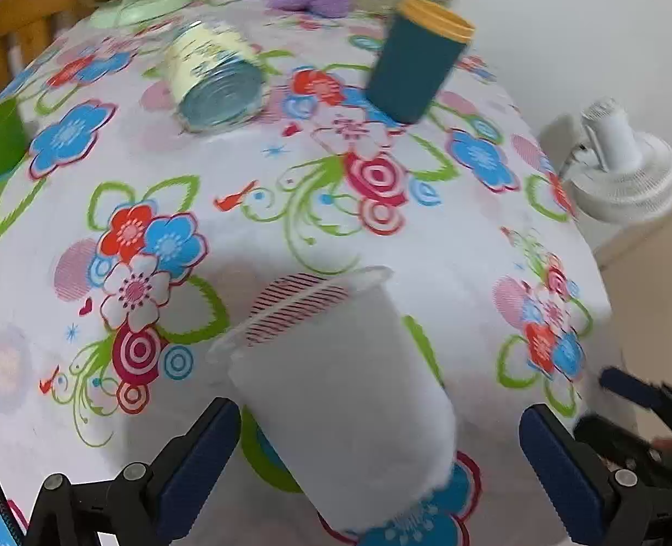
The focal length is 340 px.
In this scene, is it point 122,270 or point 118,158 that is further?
point 118,158

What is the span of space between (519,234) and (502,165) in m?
0.091

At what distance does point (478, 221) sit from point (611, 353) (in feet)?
0.550

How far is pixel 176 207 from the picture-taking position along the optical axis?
181 mm

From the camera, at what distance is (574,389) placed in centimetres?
18.3

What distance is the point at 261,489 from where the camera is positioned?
121 millimetres

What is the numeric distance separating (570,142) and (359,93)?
731 millimetres

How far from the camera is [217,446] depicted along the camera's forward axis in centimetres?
9.1

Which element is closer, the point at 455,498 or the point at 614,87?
the point at 455,498

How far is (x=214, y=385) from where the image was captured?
5.52 inches

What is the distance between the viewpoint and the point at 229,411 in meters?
0.103

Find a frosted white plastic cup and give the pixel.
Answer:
(341, 404)

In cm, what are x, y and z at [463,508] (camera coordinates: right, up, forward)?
(6.2, -11.9, 13.1)

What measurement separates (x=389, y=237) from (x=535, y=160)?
0.830 feet

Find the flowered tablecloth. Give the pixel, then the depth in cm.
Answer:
(265, 218), 19.1 cm

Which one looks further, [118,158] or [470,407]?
[118,158]

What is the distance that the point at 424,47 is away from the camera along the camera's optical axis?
21.0cm

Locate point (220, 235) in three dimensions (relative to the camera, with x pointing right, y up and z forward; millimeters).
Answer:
(-64, 21, 179)

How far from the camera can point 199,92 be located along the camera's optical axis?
178 millimetres
